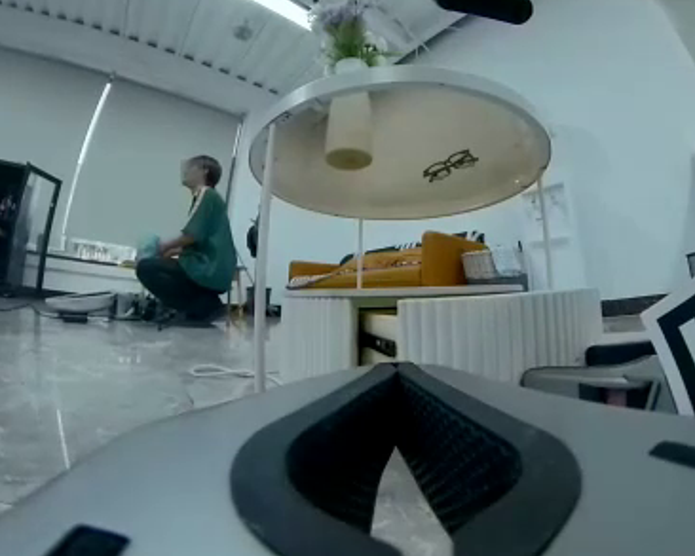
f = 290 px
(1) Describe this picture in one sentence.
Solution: A low view from behind a dark gripper shows a bright room with a white table holding a vase of flowers and a pair of glasses, an orange sofa behind it, and a person in a green shirt crouching on the left.
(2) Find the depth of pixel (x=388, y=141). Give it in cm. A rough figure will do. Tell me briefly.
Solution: Estimated at 46 cm.
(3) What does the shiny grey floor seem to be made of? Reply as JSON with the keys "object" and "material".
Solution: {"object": "floor", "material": "polished stone or tile"}
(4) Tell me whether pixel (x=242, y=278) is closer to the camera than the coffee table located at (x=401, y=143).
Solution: No
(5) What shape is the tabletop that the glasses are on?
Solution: Round
